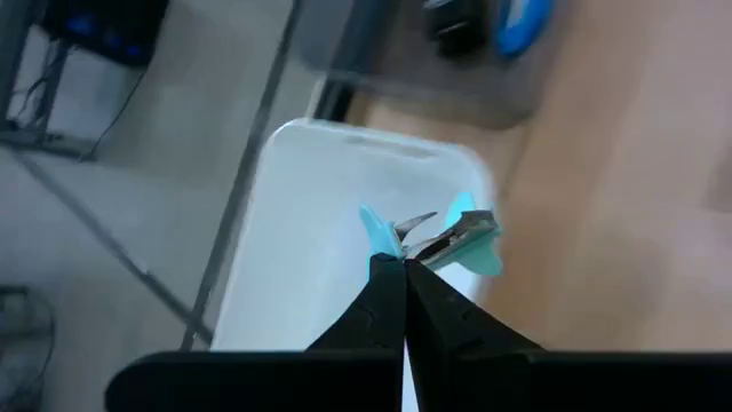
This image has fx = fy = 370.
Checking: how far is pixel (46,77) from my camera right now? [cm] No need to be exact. The depth is 221 centimeters.
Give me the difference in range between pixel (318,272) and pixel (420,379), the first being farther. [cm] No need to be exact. Roughly 24 centimeters.
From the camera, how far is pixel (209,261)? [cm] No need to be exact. Roughly 157 centimeters from the viewpoint.
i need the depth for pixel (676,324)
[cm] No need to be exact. I'd estimate 20 centimeters.
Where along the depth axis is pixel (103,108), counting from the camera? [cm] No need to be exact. Roughly 221 centimeters.
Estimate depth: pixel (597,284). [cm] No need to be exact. Estimated at 23 centimeters.
